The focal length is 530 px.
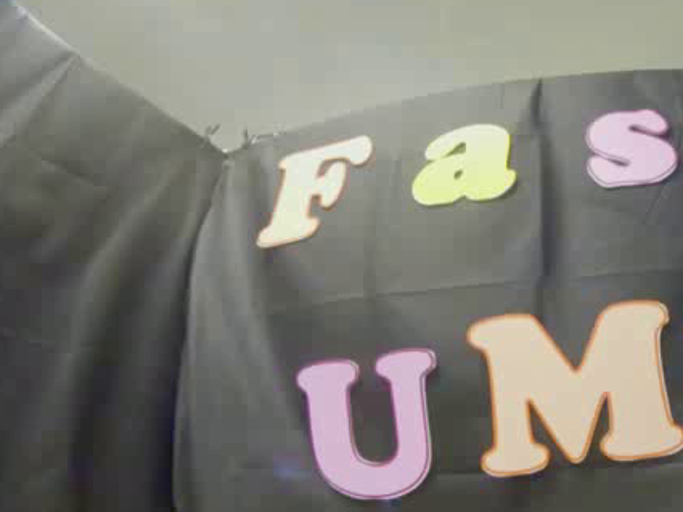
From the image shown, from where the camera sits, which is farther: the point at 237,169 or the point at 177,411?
the point at 237,169

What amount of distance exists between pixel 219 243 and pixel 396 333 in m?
0.588

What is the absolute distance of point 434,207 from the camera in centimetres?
107.3

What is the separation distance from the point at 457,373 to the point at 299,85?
1.868 metres

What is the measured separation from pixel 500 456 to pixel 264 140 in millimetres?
1144

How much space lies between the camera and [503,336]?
87.5 centimetres

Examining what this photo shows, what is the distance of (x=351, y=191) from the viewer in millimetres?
1205

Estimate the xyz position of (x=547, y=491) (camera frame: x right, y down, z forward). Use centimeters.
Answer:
(31.1, 43.4, 71.7)

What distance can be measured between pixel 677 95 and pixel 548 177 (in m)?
0.370

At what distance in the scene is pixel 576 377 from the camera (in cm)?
77.8

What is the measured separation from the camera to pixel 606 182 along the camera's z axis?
914 mm

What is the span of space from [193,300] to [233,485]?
19.58 inches

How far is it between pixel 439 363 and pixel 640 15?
195.2cm

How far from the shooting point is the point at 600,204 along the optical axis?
902 mm

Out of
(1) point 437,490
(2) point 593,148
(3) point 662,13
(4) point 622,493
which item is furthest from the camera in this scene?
(3) point 662,13

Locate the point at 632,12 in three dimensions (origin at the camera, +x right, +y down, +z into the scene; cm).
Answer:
(99.2, -128.3, 182.6)

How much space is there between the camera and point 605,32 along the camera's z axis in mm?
1922

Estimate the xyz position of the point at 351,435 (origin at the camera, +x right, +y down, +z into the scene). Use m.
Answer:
(0.004, 0.369, 0.936)

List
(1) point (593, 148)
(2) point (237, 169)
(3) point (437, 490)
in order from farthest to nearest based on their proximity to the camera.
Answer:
(2) point (237, 169), (1) point (593, 148), (3) point (437, 490)

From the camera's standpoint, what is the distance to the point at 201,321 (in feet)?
4.063

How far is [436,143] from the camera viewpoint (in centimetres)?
115.7

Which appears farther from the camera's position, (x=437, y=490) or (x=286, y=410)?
(x=286, y=410)
